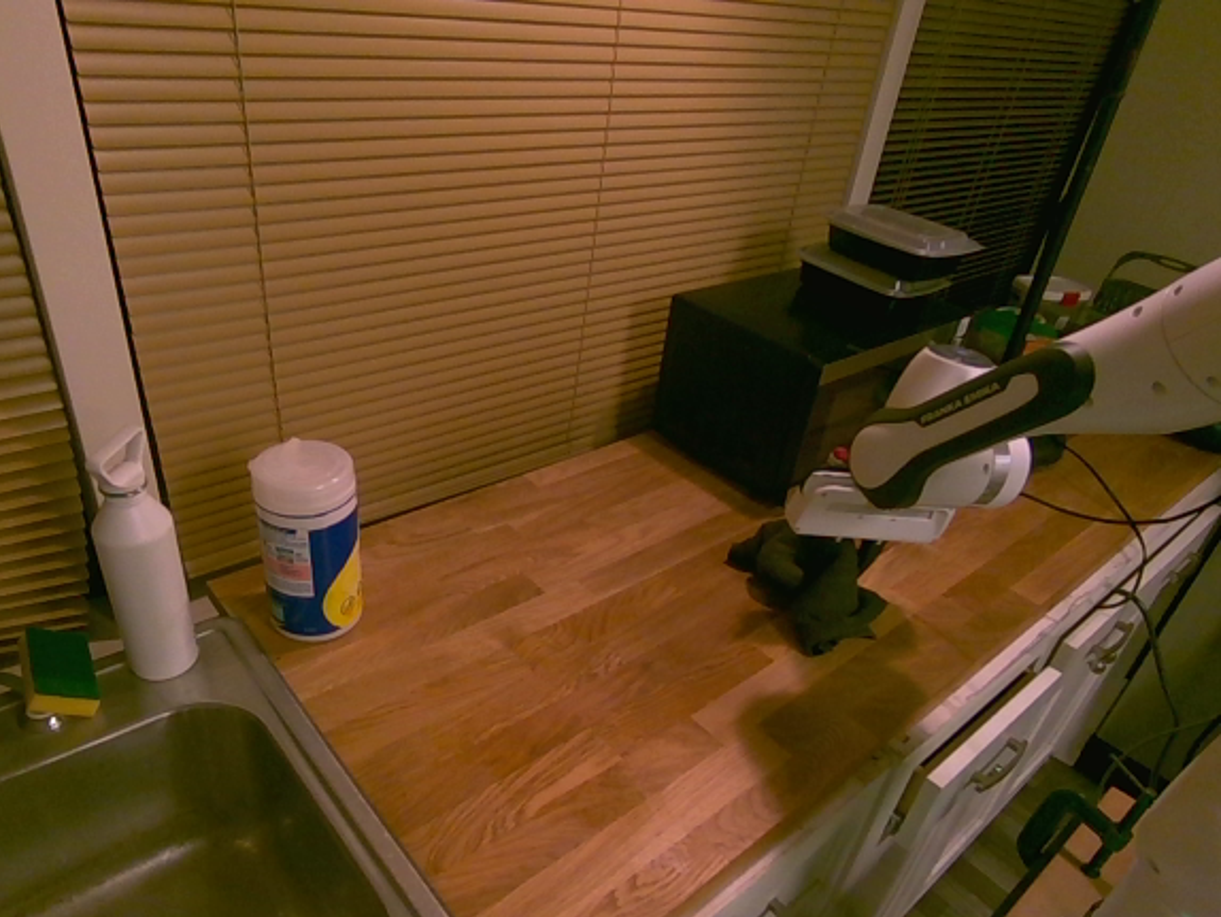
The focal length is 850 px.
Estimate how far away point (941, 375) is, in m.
0.86
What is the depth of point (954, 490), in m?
0.81
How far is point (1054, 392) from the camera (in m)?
0.66
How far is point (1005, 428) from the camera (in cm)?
69.4
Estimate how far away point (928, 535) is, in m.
1.02
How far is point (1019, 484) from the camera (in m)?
0.82
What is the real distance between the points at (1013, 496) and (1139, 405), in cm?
21.0
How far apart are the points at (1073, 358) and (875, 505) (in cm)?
22.6
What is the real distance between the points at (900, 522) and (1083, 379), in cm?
37.7
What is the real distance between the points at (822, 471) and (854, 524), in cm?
8.9
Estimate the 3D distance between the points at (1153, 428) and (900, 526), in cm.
37.0
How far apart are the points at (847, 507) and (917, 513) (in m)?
0.09
